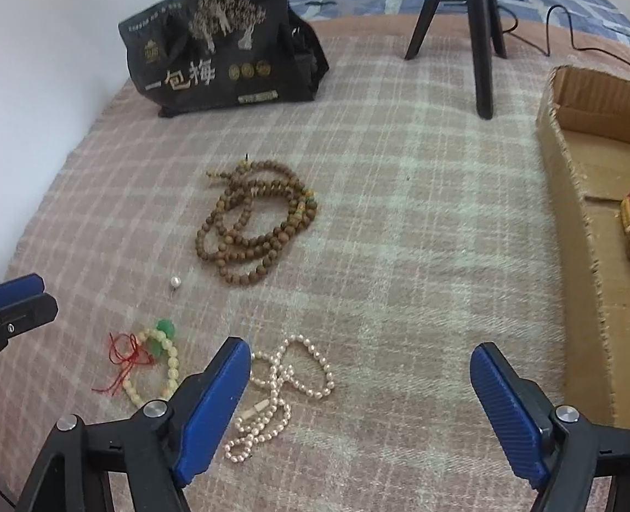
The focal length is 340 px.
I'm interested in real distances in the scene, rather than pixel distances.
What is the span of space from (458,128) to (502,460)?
24.6 cm

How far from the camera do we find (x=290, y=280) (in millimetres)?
217

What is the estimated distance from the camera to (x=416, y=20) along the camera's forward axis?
376 mm

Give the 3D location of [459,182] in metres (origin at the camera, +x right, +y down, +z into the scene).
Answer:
(0.102, -0.053, 0.221)

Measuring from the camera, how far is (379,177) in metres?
0.24

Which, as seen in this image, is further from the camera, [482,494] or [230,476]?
[230,476]

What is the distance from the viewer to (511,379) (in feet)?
0.27

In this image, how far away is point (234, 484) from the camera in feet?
0.53

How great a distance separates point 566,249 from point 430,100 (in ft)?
0.62

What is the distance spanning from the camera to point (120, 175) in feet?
1.14

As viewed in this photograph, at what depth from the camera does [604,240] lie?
162 mm

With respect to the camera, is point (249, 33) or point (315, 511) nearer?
point (315, 511)

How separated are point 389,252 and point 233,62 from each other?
0.26 m

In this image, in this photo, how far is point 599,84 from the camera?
0.17 meters

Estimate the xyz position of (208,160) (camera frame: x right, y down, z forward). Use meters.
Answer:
(-0.105, -0.091, 0.307)

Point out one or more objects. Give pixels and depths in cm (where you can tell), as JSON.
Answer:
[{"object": "wooden bead necklace", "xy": [255, 226]}, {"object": "blanket", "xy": [409, 226], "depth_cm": 21.3}, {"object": "cardboard box", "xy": [568, 210], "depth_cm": 14.7}, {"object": "pearl strand", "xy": [273, 385]}, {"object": "cord bracelet", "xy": [157, 369]}]

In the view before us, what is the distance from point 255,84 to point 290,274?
0.701ft

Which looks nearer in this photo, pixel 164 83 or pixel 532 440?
pixel 532 440
